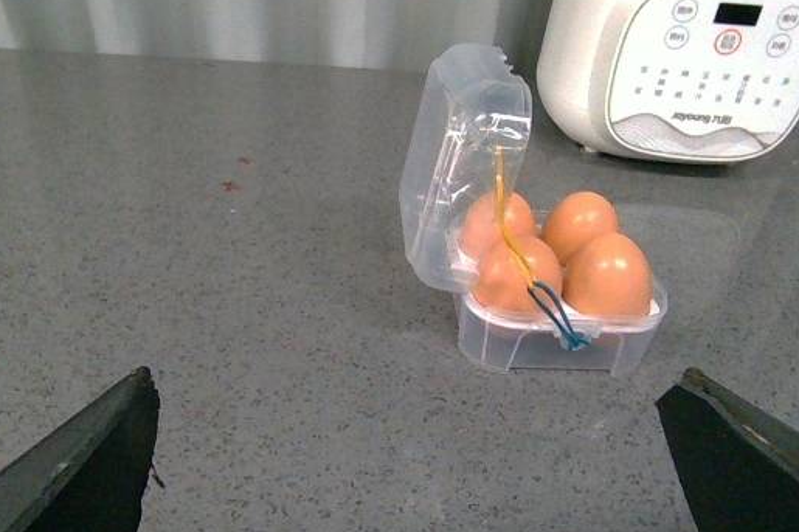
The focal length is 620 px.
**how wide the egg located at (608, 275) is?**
About 3.9 cm

